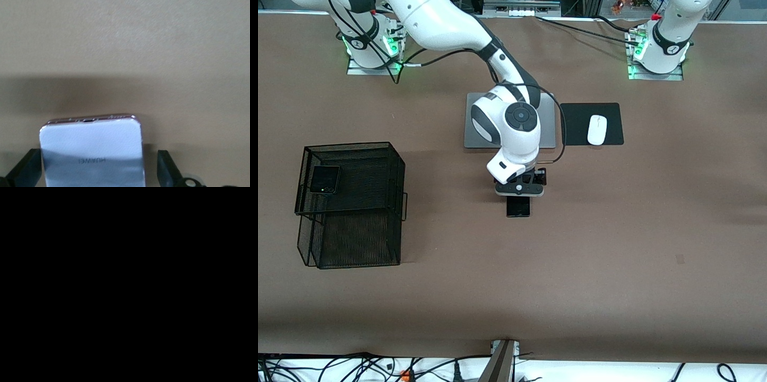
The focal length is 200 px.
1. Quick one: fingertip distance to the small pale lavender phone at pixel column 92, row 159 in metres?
approximately 0.027 metres
